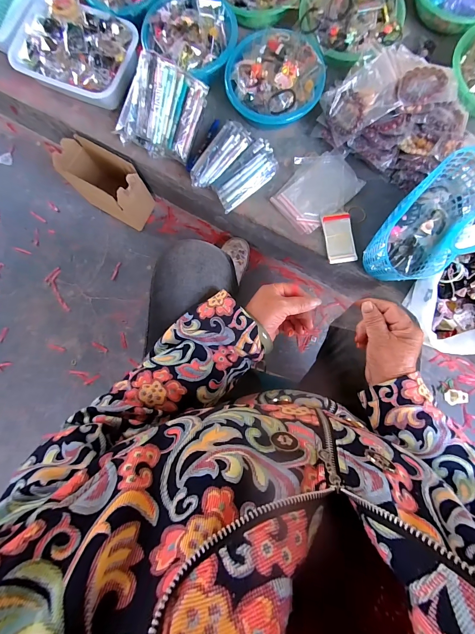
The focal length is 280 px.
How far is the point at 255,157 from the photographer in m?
0.660

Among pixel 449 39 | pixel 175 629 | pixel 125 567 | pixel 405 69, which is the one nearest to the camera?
pixel 175 629

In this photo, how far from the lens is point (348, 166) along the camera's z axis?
698 mm

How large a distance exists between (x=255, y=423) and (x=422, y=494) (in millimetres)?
134

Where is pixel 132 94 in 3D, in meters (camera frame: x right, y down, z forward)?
(-0.233, -0.493, 0.632)

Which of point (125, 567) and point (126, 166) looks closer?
point (125, 567)

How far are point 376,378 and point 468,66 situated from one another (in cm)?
82.7

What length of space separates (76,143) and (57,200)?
23.7 centimetres

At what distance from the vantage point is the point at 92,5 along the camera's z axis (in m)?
0.700

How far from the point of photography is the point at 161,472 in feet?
0.697

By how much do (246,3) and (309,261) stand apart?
63.3cm

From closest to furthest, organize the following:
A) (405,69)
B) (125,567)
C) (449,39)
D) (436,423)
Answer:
(125,567), (436,423), (405,69), (449,39)

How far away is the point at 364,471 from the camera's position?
0.697 ft

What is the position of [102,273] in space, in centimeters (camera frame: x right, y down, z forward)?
(-42.3, -13.7, 88.9)

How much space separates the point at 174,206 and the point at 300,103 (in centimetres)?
44.2

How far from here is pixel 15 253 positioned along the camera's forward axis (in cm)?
90.3

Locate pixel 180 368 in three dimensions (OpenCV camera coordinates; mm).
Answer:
(-66, 61, 334)

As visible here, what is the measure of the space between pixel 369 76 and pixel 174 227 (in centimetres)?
61.5

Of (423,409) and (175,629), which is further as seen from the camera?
(423,409)

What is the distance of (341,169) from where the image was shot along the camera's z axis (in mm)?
701

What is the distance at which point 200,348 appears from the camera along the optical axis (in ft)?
1.140

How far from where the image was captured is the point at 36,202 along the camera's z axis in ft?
3.038

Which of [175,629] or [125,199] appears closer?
[175,629]
